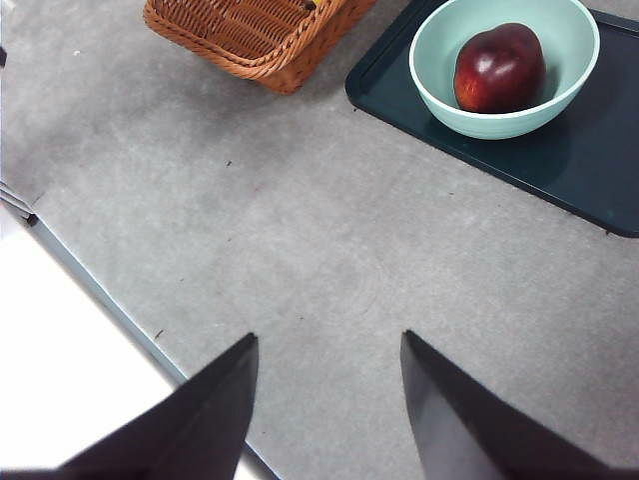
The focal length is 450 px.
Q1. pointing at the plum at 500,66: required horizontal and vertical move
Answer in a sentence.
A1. Translate 11.4 cm right and 7.0 cm up.

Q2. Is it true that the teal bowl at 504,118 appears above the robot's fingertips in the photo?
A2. Yes.

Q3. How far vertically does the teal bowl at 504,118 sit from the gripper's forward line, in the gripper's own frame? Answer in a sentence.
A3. That's 4.0 cm up, gripper frame.

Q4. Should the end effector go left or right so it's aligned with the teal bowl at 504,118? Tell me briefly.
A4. Confirmed: right.

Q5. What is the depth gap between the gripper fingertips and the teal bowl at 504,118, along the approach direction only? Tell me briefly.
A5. 18.8 cm more.

